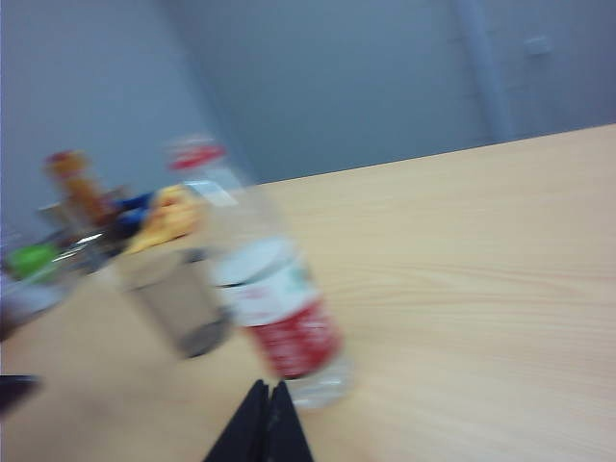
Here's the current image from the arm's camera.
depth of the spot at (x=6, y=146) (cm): 164
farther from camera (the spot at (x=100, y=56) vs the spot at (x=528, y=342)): spot at (x=100, y=56)
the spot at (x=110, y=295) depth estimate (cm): 79
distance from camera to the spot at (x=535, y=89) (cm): 164
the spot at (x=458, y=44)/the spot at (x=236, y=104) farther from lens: spot at (x=236, y=104)
